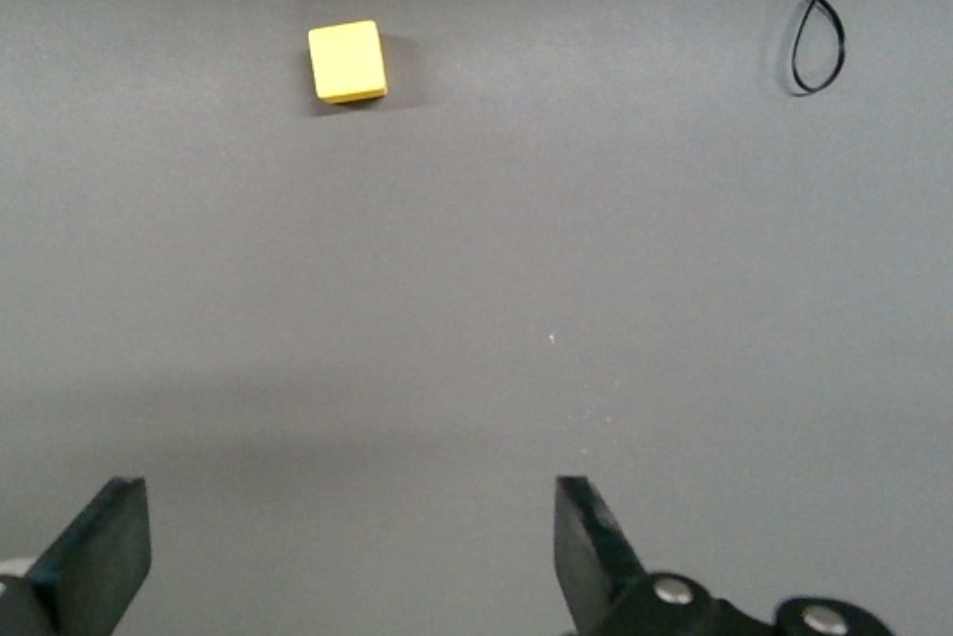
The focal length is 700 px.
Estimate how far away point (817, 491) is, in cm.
57.7
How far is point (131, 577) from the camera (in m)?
0.141
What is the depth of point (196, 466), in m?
0.602
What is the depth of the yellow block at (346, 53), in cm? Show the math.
Actual size ≈ 5.2 cm
Edge pixels: (342, 26), (353, 99)
Apparent size = √((353 − 342)² + (99 − 26)²) = 74 px
Distance from the camera = focal length × actual size / apparent size = 700 × 5.2 / 74 = 49.2 cm
